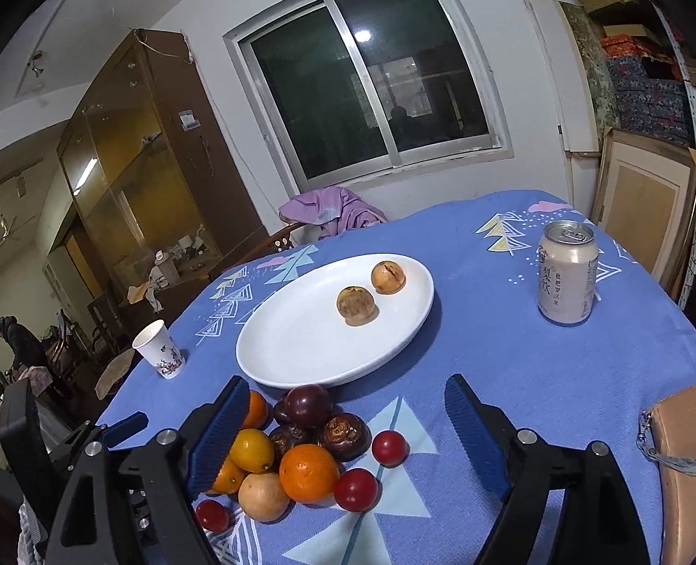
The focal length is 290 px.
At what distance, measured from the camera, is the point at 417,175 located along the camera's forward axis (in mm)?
1294

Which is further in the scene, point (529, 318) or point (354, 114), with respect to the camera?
point (354, 114)

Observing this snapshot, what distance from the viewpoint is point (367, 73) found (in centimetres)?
114.3

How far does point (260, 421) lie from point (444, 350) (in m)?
0.196

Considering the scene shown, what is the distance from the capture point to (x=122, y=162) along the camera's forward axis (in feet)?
3.568

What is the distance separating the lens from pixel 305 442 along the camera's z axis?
212 millimetres

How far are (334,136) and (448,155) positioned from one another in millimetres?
608

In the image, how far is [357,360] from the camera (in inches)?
11.37

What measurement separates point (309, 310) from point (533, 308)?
11.80 inches

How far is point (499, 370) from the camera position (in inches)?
8.71

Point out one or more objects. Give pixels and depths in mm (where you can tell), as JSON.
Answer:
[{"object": "tan pouch", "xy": [686, 473]}, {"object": "drink can", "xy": [567, 278], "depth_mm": 201}, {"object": "paper cup", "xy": [159, 350], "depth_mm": 377}, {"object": "white plate", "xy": [300, 343], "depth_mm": 353}]

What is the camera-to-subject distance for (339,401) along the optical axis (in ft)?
0.845

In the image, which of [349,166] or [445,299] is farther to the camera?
[349,166]

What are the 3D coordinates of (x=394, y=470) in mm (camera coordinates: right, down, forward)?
(35, 140, 178)

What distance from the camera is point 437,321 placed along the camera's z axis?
12.12 inches

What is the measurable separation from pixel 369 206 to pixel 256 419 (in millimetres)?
994

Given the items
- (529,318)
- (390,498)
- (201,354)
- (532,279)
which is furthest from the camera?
(201,354)

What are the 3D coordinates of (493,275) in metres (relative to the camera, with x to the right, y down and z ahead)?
(0.190, -0.012, 0.339)
